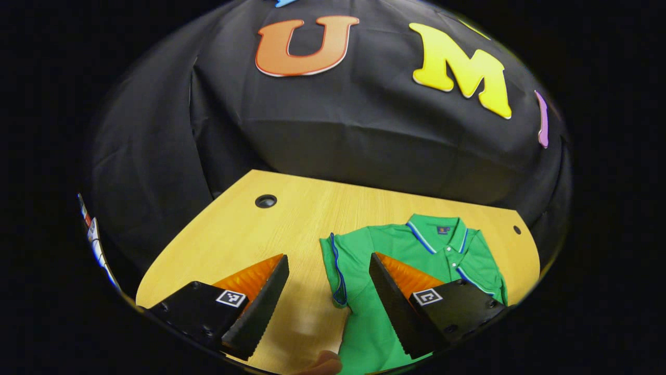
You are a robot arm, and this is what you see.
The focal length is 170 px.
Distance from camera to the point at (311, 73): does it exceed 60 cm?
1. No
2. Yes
1
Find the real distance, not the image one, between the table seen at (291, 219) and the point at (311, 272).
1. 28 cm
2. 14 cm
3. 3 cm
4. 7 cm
2
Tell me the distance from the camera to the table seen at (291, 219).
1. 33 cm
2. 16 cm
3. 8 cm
1
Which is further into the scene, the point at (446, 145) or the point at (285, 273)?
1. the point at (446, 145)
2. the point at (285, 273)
1
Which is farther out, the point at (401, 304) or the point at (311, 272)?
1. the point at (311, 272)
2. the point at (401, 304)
1
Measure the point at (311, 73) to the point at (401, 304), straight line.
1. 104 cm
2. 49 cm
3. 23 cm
2
